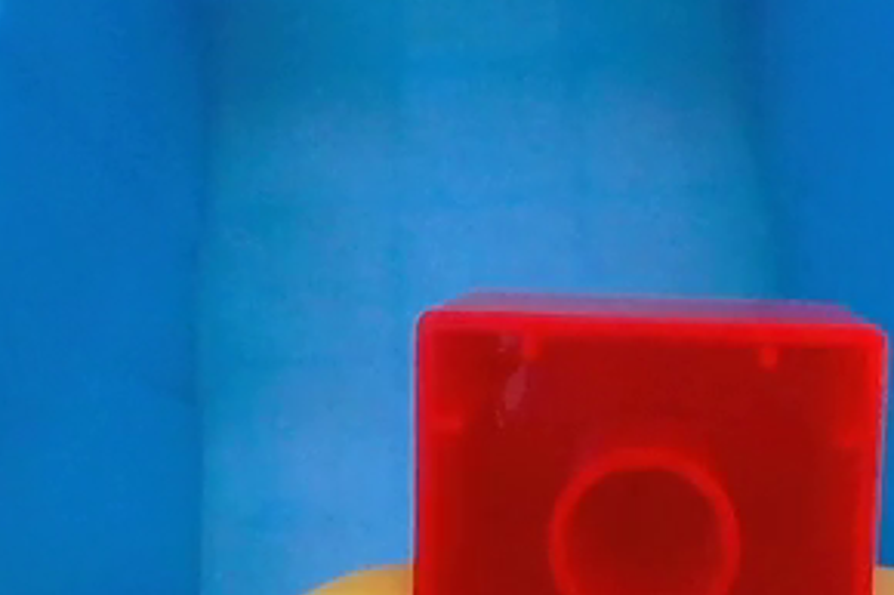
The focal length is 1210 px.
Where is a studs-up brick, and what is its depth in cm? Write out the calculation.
Pixel: (648, 476)
Endpoints: (417, 540), (873, 551)
Size in pixels = √((873 - 417)² + (551 - 540)²) = 456 px
Actual size ≈ 2.9 cm
Depth = focal length · actual size / size in pixels = 1210 · 2.9 / 456 = 7.7 cm
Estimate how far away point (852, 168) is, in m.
0.21
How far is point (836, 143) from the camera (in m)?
0.22
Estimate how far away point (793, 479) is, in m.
0.08
